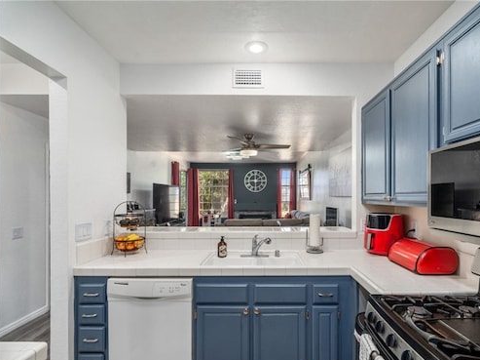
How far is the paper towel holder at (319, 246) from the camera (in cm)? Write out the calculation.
Edges: (308, 229), (308, 252)
Real size ≈ 19.6 cm
Size in pixels = 252 − 229 = 23 px
Focal length ≈ 280 px
Depth = focal length × real size ÷ size in pixels = 280 × 19.6 ÷ 23 = 238.6 cm
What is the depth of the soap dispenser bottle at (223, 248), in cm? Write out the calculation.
Edges: (222, 235), (222, 257)
Real size ≈ 18.2 cm
Size in pixels = 257 − 235 = 22 px
Depth = focal length × real size ÷ size in pixels = 280 × 18.2 ÷ 22 = 231.6 cm
